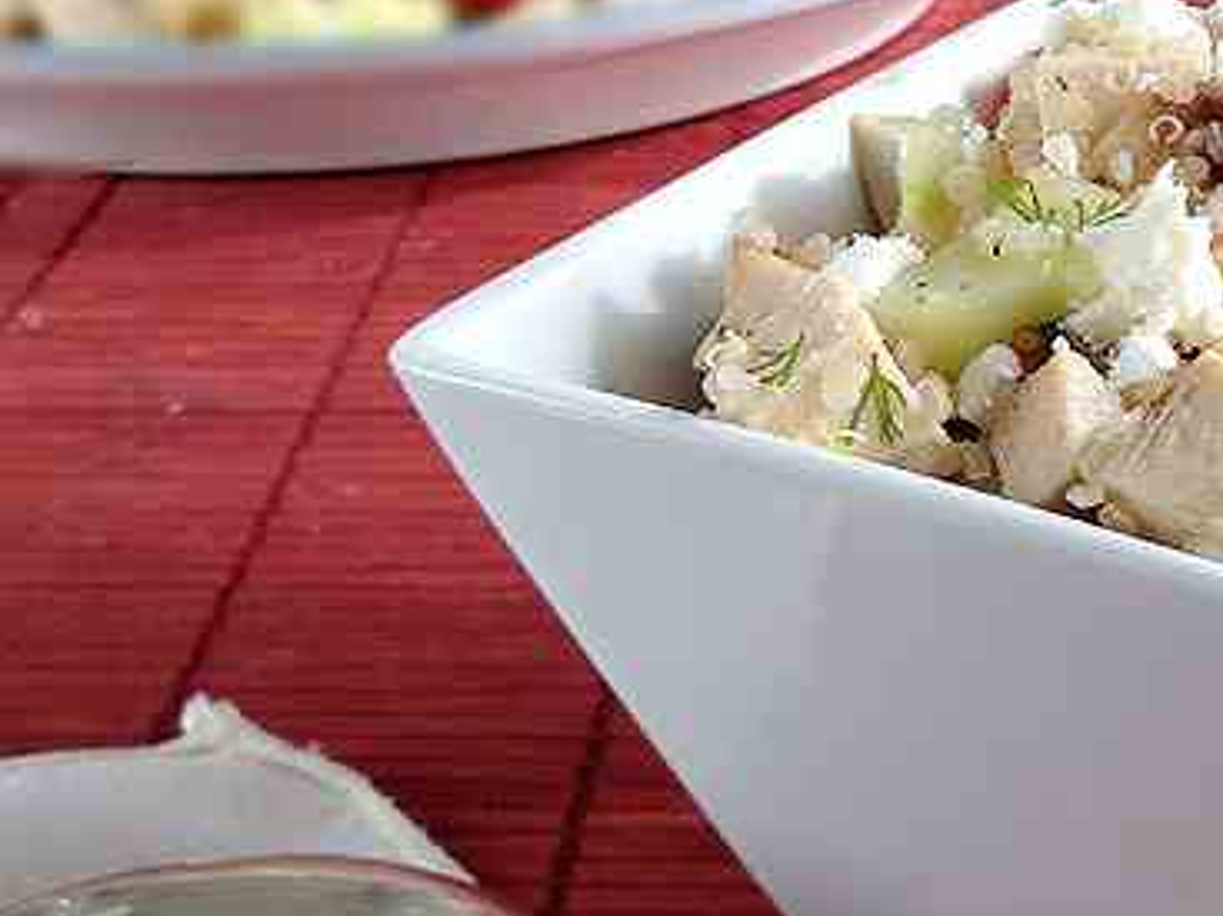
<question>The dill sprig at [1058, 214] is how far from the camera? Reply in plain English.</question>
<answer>Estimated at 42 cm.</answer>
